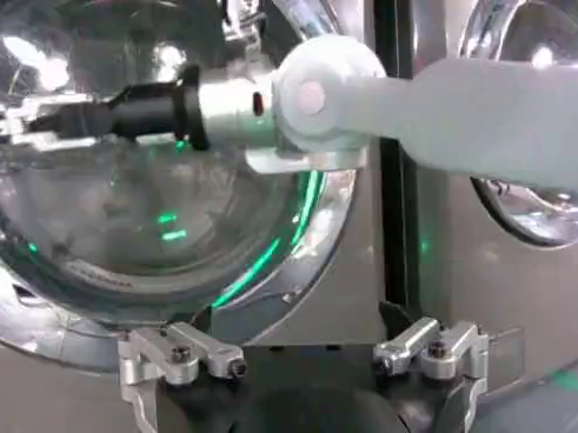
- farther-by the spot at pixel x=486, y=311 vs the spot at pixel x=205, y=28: 0.13 m
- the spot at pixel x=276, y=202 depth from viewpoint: 0.40 m
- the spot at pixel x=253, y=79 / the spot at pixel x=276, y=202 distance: 0.15 m
